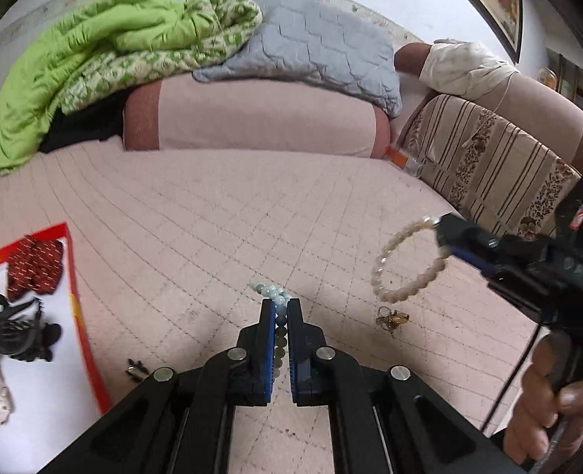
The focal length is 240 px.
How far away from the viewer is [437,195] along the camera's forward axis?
626 millimetres

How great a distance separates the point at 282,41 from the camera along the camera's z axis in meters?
0.47

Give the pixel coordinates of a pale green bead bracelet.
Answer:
(271, 290)

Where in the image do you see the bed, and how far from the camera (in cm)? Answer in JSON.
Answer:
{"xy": [205, 225], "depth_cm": 29.6}

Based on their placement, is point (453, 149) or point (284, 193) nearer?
point (284, 193)

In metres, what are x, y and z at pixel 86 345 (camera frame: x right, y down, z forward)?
(-0.169, 0.089, 0.128)

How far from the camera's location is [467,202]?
1.844 ft

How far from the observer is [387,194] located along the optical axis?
51.1 centimetres

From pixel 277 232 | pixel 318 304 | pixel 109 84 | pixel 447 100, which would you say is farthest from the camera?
pixel 447 100

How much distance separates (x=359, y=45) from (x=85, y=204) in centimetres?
84.7

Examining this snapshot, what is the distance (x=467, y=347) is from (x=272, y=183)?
40.4cm

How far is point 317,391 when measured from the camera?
66 millimetres

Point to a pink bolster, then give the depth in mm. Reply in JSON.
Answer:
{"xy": [252, 119], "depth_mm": 537}

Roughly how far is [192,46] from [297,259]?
0.56 m

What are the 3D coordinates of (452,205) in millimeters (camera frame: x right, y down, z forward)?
(499, -100, 618)

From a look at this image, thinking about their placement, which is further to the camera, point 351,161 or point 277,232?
point 351,161

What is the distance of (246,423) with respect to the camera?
5.22 inches

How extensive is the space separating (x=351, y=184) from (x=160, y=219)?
388 mm

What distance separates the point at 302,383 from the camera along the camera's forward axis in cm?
6.8

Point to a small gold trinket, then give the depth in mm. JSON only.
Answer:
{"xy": [391, 318], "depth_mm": 244}

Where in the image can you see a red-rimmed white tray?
(66,339)

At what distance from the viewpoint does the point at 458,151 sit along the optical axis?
0.57 metres
